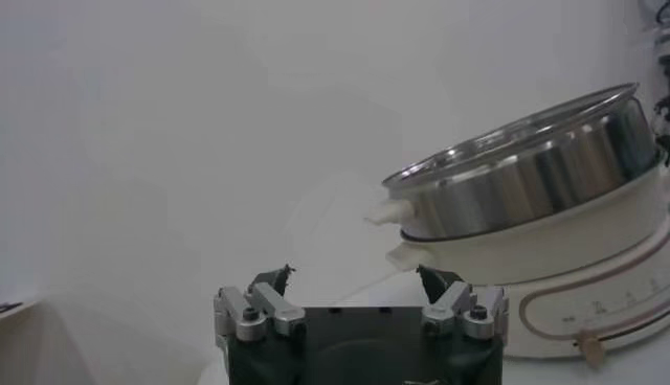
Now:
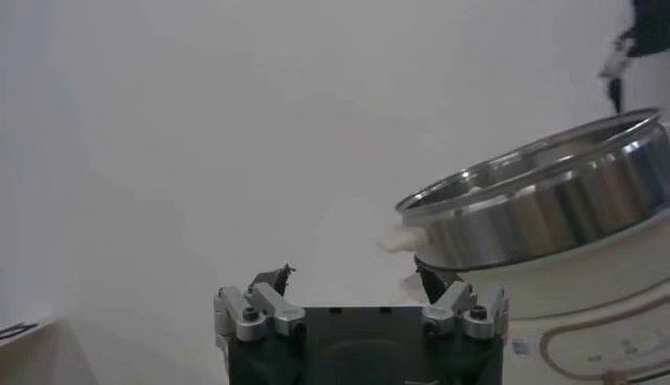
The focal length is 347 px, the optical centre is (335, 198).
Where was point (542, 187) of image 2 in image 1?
[523, 157]
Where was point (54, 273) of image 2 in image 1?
[37, 254]
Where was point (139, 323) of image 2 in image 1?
[126, 303]
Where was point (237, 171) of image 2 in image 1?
[223, 150]
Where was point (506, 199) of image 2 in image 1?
[488, 169]
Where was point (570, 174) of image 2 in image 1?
[549, 144]
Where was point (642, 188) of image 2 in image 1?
[616, 158]
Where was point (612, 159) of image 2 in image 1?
[590, 129]
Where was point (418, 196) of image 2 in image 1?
[405, 173]
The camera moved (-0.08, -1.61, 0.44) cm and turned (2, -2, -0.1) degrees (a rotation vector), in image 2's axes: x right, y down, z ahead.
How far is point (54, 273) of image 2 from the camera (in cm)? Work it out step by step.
Match in image 1: (37, 254)
Lens distortion: small
With the camera's turn undone = (37, 254) rotated by (-2, 2, 0.1) degrees = (56, 264)
Shift in y = 264 − 273 = -9 px, too small to triangulate
Depth by eye ≈ 61.0 cm
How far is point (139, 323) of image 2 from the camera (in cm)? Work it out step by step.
Match in image 1: (126, 303)
Lens distortion: small
With the camera's turn undone = (126, 303) rotated by (-2, 2, 0.1) degrees = (140, 314)
Shift in y = 314 − 323 = -9 px, too small to triangulate
Depth by eye ≈ 63.3 cm
